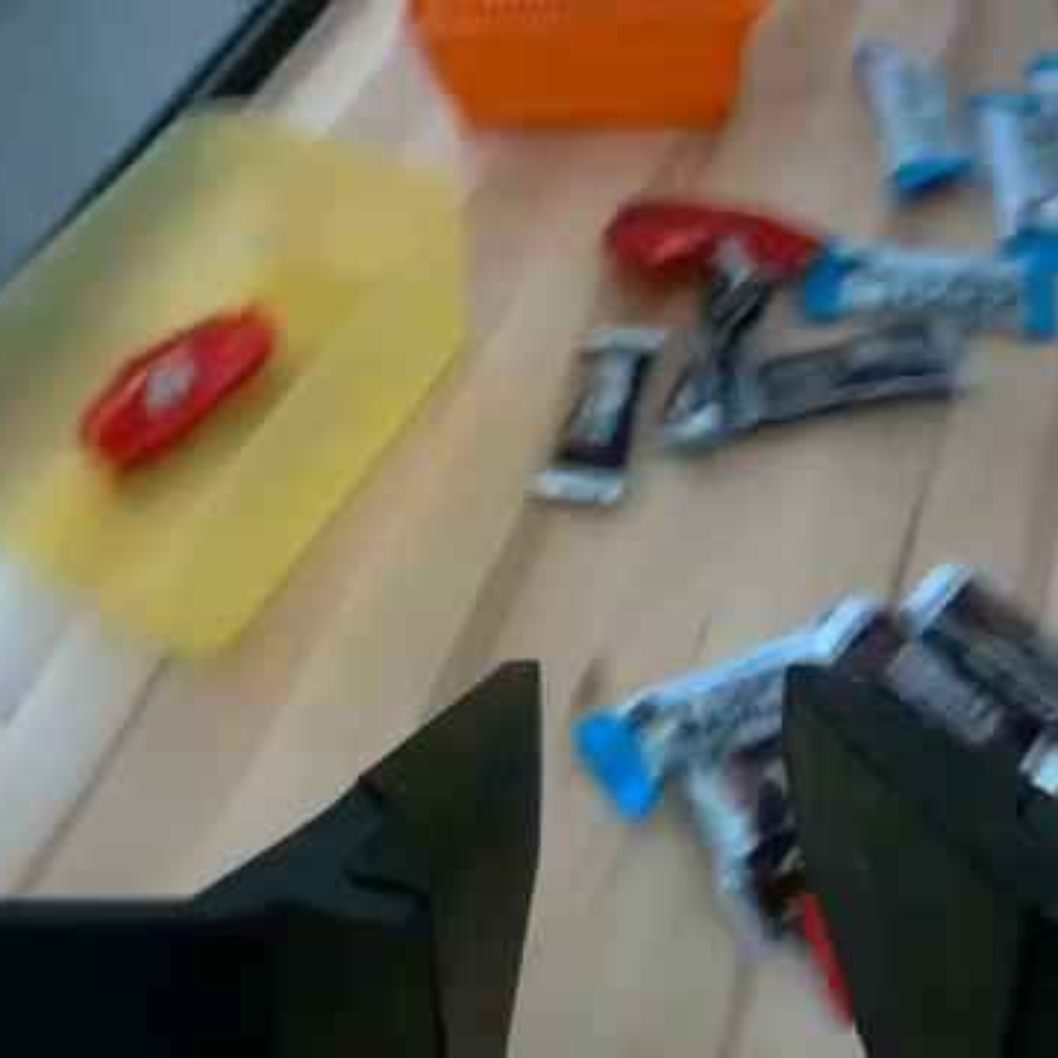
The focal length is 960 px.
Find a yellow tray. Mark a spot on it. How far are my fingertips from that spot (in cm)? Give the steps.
Where the fingertips would meet: pixel (666, 704), depth ≈ 11.0 cm
Yellow tray: pixel (265, 216), depth ≈ 39.4 cm
Ahead = object depth − fingertip depth = 39.4 − 11.0 = 28.4 cm
Right of the fingertips ≈ -14.0 cm
Down from the fingertips ≈ -15.3 cm
Distance = √(ahead² + right² + down²) = √(28.4² + (-14.0)² + (-15.3)²) = 35.2 cm
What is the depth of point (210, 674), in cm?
31.9
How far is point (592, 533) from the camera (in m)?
0.331
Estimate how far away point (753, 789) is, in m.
0.268
